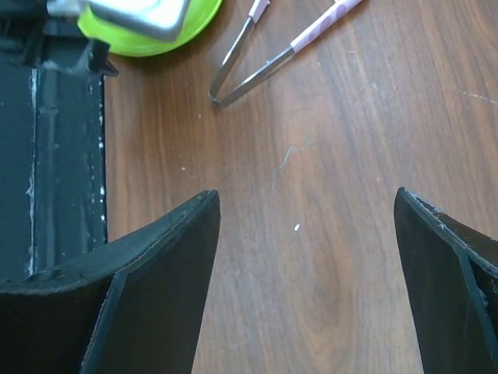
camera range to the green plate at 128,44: 37.5 cm
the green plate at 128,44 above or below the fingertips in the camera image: above
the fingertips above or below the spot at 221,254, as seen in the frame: above
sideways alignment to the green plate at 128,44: 16.6 cm left
